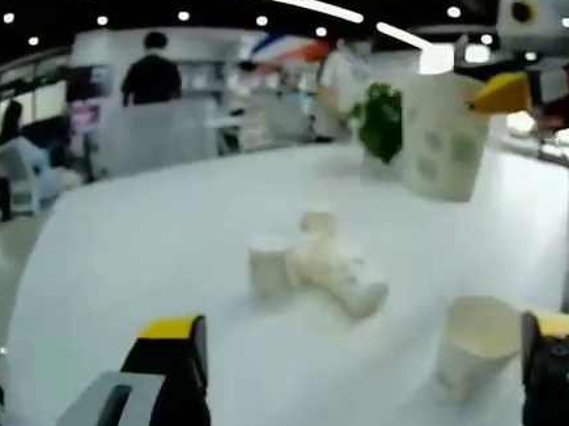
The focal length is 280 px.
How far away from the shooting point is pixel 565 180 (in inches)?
32.52

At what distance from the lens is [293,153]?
1210mm

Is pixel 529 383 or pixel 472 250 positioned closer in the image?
pixel 529 383

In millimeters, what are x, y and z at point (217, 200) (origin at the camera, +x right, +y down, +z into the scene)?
(-170, -29, 691)

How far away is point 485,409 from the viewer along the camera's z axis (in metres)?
0.155

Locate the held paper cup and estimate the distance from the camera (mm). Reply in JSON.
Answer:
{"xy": [442, 139], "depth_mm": 145}

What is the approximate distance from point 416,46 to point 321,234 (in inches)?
249.40

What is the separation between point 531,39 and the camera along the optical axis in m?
0.131

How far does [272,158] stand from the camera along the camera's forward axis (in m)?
1.119

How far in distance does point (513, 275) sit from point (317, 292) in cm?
31.3

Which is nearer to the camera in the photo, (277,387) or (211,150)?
(277,387)

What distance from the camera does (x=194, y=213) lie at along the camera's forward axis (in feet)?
2.020

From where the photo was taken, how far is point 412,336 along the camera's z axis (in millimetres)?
264

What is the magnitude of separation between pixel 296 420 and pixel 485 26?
5.745 m

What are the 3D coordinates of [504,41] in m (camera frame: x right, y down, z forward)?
(0.194, -0.165, 0.162)

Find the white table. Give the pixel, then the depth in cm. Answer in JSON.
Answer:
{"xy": [144, 256], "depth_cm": 44.6}

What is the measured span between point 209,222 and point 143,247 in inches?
6.08

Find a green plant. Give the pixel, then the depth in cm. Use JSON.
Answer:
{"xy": [379, 120], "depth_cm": 75.1}

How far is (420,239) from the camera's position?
0.464 metres

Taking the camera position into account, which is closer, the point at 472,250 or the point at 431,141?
the point at 431,141
